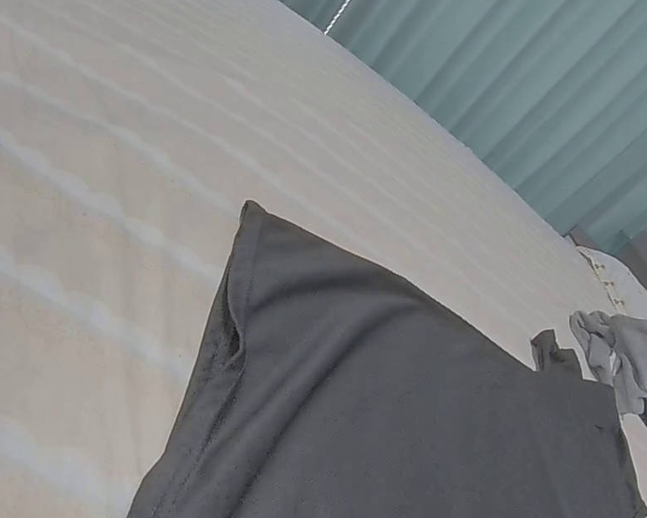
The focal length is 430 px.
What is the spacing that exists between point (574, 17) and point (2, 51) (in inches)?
70.03

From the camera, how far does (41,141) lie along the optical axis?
265 millimetres

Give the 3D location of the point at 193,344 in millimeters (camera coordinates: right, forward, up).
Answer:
(-72, 231, -46)

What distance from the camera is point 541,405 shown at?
1.418 ft

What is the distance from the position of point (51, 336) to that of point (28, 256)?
0.051 m

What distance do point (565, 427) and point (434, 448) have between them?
266mm

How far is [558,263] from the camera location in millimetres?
1093

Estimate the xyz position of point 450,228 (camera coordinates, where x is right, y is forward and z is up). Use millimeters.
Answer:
(192, 652, 49)

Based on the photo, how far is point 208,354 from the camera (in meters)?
0.230

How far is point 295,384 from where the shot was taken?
0.241 metres

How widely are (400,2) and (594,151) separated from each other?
38.62 inches

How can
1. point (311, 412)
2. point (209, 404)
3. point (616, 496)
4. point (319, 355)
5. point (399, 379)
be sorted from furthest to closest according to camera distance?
point (616, 496) → point (399, 379) → point (319, 355) → point (311, 412) → point (209, 404)

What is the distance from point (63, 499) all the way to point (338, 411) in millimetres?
160

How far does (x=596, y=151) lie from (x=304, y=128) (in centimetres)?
161.6

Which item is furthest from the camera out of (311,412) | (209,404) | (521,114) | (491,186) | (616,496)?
(521,114)

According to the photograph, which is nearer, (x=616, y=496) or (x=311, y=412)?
(x=311, y=412)

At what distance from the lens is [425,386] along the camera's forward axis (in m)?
0.323

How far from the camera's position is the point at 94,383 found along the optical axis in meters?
0.180

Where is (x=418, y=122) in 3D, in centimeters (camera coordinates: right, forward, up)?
(25.3, 115.8, 37.1)

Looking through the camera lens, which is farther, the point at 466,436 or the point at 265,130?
the point at 265,130

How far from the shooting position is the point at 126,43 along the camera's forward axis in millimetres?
452

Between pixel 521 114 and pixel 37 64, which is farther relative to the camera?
pixel 521 114

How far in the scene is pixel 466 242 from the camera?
660 mm
